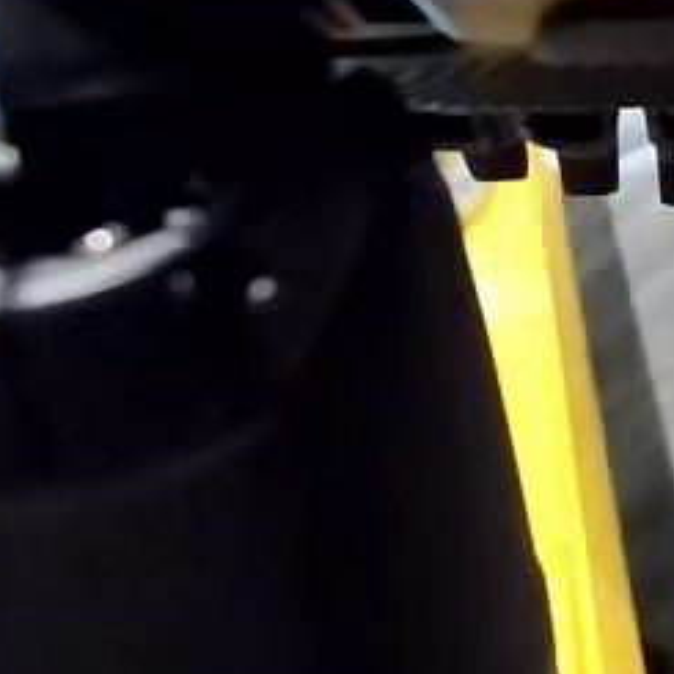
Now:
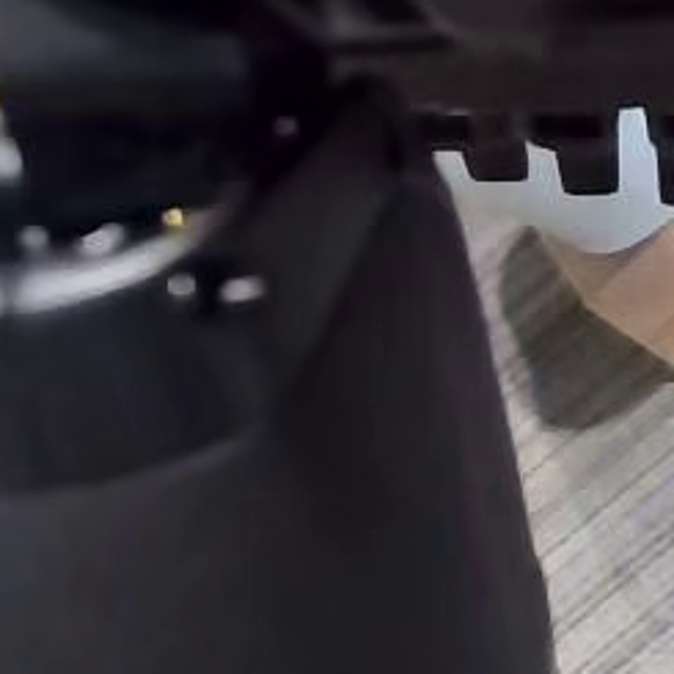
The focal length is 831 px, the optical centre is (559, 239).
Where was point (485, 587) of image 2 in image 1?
on the gripper
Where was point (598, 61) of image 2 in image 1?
on the gripper
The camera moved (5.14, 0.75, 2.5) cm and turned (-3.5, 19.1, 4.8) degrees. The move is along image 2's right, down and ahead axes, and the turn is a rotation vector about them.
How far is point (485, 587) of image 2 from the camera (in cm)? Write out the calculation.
In image 1: it moves with the camera, so can't triangulate
Estimated depth ≈ 6.5 cm
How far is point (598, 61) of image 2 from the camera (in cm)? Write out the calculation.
In image 1: it moves with the camera, so can't triangulate
Estimated depth ≈ 6.4 cm
